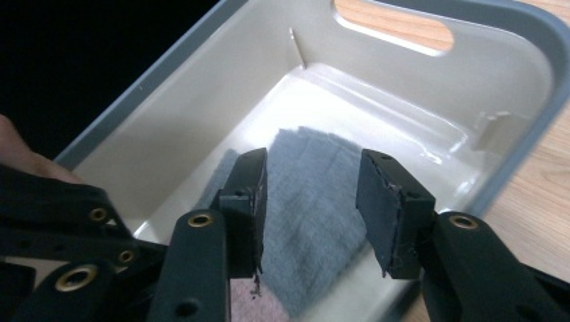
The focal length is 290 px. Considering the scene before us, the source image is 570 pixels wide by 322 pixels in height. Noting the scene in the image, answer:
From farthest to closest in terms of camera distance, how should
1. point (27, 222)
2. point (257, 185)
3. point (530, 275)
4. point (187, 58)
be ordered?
point (187, 58), point (27, 222), point (257, 185), point (530, 275)

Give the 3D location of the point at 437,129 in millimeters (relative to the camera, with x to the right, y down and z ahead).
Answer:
(104, -21, 199)

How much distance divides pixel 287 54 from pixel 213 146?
10.3 cm

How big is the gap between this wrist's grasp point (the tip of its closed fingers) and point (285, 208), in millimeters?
92

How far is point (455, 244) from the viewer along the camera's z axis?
2.41 inches

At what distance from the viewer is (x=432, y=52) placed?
166 mm

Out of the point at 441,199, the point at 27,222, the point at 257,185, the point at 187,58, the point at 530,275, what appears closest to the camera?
the point at 530,275

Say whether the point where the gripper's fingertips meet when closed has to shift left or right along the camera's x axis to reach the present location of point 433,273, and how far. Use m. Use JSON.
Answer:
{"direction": "right", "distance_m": 0.026}

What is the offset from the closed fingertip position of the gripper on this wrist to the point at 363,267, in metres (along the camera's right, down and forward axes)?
(0.038, 0.057, 0.061)

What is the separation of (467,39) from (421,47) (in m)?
0.028

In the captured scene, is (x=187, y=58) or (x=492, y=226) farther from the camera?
(x=187, y=58)

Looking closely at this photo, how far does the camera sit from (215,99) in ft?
0.758

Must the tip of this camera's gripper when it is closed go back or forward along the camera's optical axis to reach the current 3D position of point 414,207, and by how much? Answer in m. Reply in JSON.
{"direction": "back", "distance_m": 0.040}

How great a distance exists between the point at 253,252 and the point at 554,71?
132 mm

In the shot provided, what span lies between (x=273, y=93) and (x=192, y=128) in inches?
3.07

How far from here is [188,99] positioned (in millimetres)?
216

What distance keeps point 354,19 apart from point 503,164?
0.464ft

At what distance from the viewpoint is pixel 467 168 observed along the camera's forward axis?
183 mm

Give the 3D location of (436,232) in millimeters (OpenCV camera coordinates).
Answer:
(36, 17, 68)

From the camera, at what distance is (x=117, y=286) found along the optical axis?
0.057m

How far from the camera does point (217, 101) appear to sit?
0.233 m

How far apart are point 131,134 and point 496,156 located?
0.236m

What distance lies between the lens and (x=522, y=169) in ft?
0.570

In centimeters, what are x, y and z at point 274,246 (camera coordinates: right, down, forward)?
(-0.6, 5.6, 19.2)

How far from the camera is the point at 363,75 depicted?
22.9cm

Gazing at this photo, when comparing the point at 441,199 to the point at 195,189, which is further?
the point at 195,189

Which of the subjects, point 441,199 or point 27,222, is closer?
point 27,222
